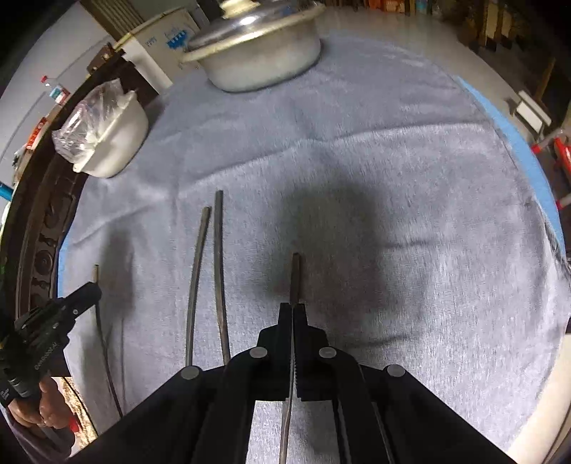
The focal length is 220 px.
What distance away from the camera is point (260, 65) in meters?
0.197

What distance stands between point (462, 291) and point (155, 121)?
1.689 ft

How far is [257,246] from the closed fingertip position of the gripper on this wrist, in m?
0.067

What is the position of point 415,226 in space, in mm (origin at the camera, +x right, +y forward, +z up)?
(96, 147, 20)

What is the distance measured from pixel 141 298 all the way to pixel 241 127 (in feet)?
0.743

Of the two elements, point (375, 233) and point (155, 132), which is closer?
point (375, 233)

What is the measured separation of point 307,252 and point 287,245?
17 mm

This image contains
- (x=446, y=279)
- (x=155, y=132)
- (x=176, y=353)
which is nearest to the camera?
(x=446, y=279)

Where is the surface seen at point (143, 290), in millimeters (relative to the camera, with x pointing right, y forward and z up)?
(-160, 201, -43)

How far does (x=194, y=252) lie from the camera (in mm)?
192

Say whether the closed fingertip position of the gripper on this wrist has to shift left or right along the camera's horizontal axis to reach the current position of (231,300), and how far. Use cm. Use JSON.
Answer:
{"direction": "left", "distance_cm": 4.7}

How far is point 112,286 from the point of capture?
8.69 inches

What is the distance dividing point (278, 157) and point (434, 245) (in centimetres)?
15.7

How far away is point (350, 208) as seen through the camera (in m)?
0.164

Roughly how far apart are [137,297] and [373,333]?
0.784 ft

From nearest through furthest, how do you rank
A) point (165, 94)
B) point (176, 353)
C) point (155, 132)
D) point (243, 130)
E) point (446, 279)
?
point (446, 279)
point (176, 353)
point (243, 130)
point (155, 132)
point (165, 94)

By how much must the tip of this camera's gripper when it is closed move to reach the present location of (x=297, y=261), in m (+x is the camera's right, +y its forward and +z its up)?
(0.005, 0.035, 0.029)

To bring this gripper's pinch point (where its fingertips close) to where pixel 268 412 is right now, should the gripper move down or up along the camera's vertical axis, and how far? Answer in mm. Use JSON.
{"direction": "down", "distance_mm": 89}

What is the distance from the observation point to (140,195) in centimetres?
24.7

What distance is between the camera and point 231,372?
66 mm

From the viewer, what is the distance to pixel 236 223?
188mm

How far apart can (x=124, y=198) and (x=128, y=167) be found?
78 mm

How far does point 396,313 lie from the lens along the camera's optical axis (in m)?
0.135

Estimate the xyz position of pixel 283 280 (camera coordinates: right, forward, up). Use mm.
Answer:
(-4, 164, -21)

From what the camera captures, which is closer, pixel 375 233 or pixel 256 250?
pixel 375 233

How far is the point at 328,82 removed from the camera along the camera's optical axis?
0.214 metres

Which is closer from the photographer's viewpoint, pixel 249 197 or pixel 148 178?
pixel 249 197
